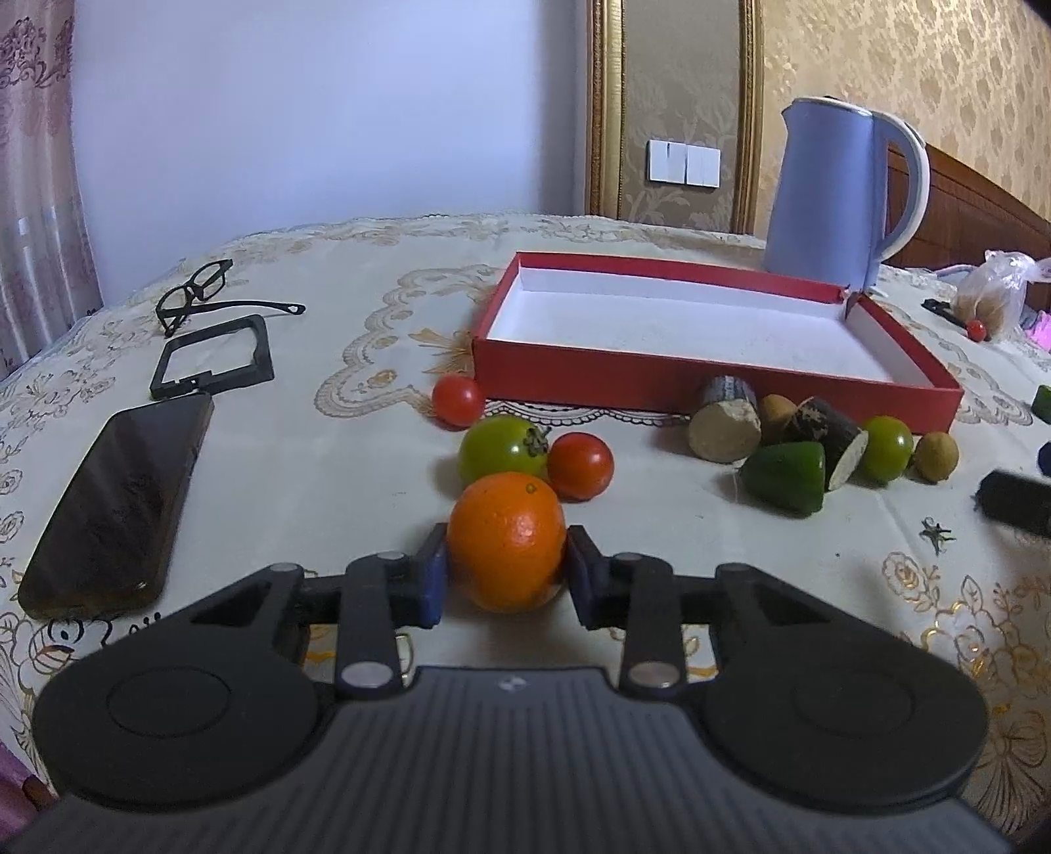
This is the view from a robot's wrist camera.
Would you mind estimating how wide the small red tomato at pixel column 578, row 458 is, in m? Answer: 0.027m
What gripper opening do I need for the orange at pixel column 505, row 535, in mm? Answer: 33mm
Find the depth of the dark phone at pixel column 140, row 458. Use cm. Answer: 20.3cm
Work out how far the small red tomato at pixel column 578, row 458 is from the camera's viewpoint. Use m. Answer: 0.191m
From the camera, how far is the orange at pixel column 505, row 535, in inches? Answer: 5.0in
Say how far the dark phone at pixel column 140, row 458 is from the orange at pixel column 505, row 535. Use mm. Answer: 209mm
